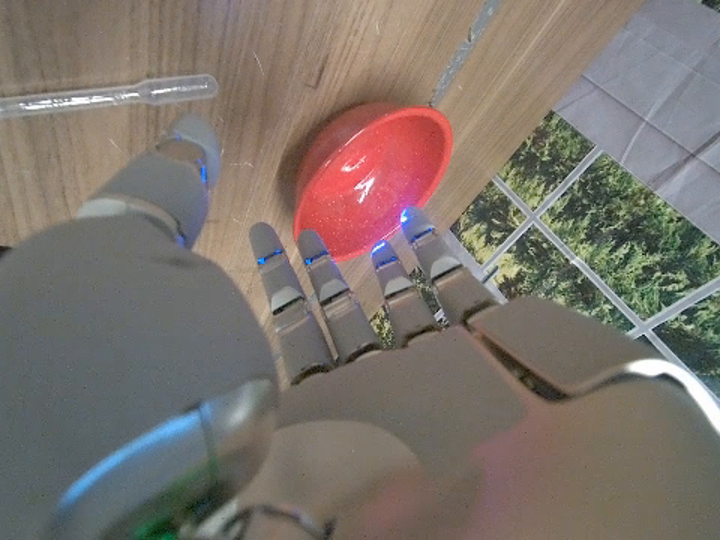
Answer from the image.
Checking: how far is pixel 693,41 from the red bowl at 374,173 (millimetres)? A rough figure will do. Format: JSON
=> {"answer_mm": 385}
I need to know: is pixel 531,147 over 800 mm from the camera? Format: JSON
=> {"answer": false}
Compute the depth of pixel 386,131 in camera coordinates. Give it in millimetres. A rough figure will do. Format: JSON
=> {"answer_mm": 301}
